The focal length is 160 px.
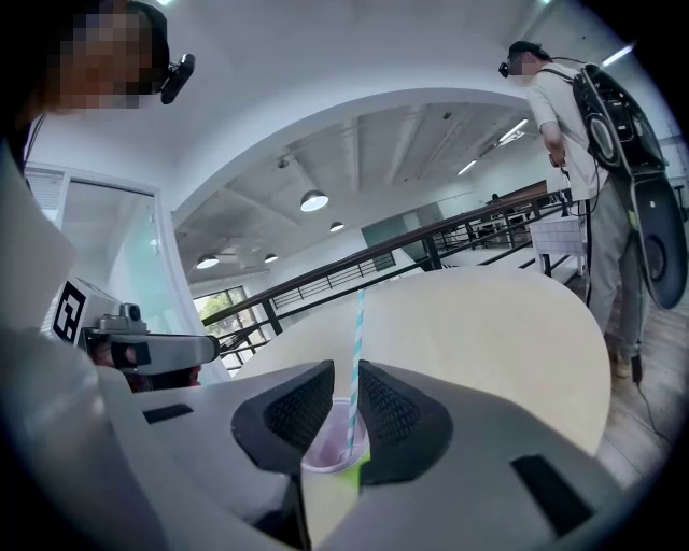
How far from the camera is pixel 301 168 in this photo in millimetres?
3066

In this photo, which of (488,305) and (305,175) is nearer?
(488,305)

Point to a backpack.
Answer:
(587,117)

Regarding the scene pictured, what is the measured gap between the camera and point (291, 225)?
560.3cm

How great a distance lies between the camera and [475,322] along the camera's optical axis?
312mm

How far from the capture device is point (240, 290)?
5.548m

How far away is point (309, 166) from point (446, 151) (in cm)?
430.5

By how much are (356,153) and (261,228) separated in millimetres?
3651

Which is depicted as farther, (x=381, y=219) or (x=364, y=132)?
(x=381, y=219)

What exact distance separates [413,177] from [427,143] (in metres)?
1.988

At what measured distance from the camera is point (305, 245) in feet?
20.135

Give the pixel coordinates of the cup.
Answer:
(326,451)

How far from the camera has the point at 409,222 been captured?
6.147 meters

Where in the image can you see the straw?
[357, 339]

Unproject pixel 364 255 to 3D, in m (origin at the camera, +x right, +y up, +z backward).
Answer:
(0.127, 0.140, -1.067)

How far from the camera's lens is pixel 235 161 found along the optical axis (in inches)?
40.38

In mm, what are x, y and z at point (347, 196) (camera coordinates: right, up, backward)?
(75, 3061, -5820)

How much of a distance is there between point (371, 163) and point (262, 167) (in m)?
3.078

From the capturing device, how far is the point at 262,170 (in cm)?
272.5

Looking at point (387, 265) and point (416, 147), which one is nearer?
point (416, 147)
